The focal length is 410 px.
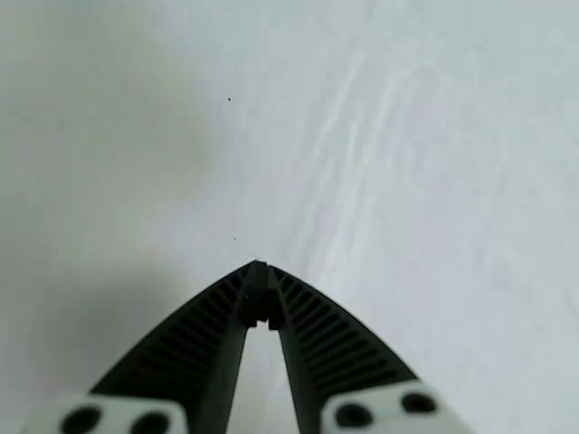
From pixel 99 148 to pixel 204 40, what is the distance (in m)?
0.069

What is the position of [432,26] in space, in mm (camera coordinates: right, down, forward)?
(60, -80, 170)

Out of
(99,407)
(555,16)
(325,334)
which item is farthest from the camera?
(555,16)

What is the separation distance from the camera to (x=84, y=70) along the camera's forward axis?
0.185 metres

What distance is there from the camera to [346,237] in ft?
0.601

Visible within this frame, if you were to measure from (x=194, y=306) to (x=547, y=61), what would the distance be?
0.169 m

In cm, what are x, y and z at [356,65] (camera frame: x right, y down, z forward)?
(2.9, -6.5, 17.4)

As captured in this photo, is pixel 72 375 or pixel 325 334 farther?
pixel 72 375

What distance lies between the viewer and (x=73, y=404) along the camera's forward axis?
0.074 metres

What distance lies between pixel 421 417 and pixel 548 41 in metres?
0.165

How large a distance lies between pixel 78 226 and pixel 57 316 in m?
0.047

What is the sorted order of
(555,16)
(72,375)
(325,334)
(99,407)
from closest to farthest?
(99,407)
(325,334)
(555,16)
(72,375)

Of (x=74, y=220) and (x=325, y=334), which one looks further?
(x=74, y=220)

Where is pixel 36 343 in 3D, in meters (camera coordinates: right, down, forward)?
(-0.126, 0.062, 0.205)

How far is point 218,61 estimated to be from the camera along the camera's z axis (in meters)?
0.179

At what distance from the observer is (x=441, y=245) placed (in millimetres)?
180

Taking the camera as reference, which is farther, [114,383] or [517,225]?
[517,225]

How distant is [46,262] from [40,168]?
4.5 cm

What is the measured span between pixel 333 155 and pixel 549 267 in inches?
4.15

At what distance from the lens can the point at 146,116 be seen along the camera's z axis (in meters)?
0.185

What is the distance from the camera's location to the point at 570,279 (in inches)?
6.98

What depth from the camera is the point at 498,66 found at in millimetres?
170

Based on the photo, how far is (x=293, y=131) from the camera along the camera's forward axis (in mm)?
180
